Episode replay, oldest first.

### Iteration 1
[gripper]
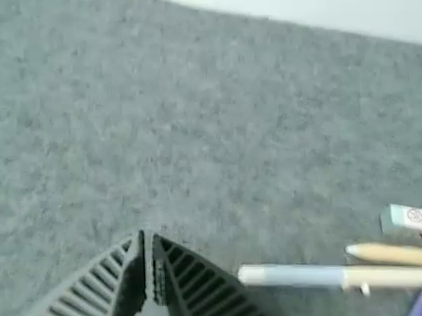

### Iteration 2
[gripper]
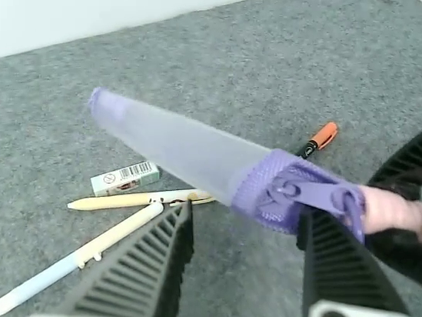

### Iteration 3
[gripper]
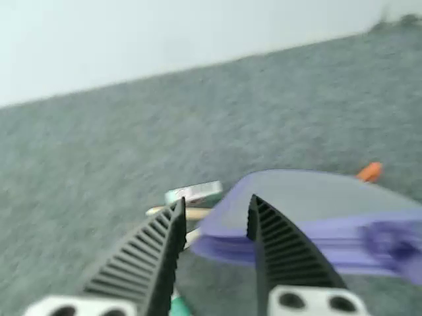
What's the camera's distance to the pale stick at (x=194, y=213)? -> 0.317 m
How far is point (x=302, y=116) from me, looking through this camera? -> 0.429 m
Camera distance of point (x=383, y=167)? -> 0.380 m
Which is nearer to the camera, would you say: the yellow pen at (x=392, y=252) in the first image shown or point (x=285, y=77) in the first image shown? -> The yellow pen at (x=392, y=252) in the first image shown
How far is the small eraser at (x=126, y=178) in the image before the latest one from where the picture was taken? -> 0.313 m
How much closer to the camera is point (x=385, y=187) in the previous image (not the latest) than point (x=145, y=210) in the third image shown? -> 0.197 m
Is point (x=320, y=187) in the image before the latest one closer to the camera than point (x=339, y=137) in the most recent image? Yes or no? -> Yes
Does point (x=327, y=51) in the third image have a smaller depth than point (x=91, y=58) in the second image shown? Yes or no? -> No
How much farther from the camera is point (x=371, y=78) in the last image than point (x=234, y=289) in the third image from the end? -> 0.388 m
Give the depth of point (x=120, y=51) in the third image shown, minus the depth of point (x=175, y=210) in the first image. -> 0.124 m
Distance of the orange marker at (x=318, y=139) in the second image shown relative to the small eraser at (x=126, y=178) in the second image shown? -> 0.203 m
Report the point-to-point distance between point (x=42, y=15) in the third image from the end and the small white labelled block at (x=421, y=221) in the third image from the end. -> 0.360 m
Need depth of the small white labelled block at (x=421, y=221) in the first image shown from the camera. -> 0.298 m
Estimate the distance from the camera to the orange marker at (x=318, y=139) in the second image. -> 0.370 m
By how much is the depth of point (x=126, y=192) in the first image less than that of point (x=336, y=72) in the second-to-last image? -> 0.160 m
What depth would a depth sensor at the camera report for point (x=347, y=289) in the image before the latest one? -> 0.084 m
